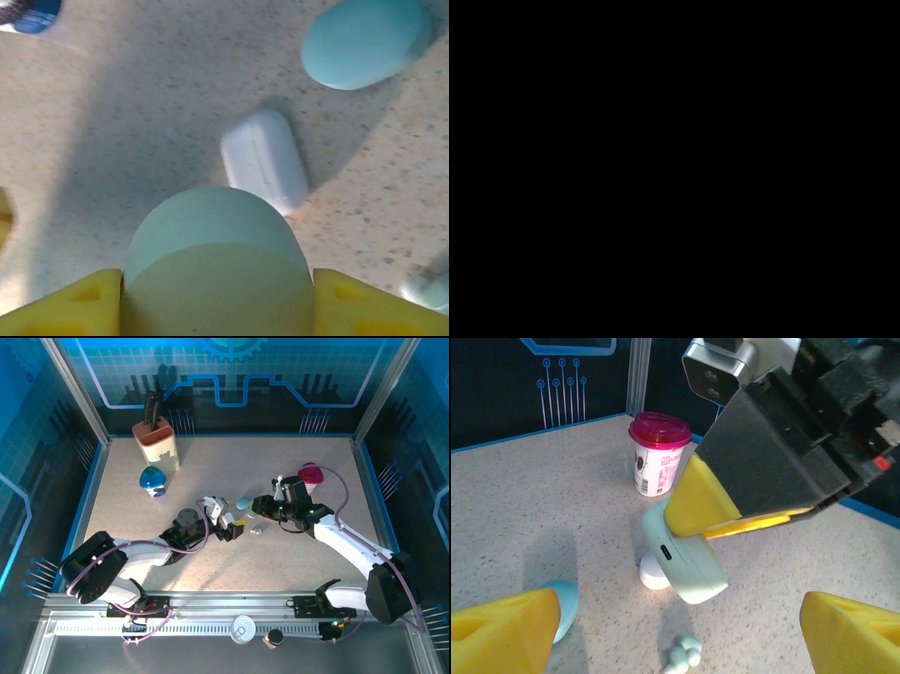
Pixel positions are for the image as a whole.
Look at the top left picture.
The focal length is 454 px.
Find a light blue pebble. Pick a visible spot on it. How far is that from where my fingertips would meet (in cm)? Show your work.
Where the fingertips would meet: at (219, 298), depth: about 9.3 cm
Light blue pebble: at (367, 32), depth: about 20.4 cm
Forward = object depth - fingertip depth = 20.4 - 9.3 = 11.1 cm
Right of the fingertips: about 6.9 cm
Down from the fingertips: about -7.9 cm
Distance = sqrt(forward^2 + right^2 + down^2) = sqrt(11.1^2 + 6.9^2 + (-7.9)^2) = 15.3 cm
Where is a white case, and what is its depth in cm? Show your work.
Location: (266, 160)
Edges: (226, 177), (297, 154)
Span in pixels = sqrt((297 - 226)^2 + (177 - 154)^2) = 75 px
True span: about 4.3 cm
Depth = focal length * true span / span in pixels = 454 * 4.3 / 75 = 26.0 cm
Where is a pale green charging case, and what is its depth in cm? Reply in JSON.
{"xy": [218, 282], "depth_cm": 7.9}
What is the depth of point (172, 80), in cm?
32.7
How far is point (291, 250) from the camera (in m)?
0.084
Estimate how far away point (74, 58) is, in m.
0.418
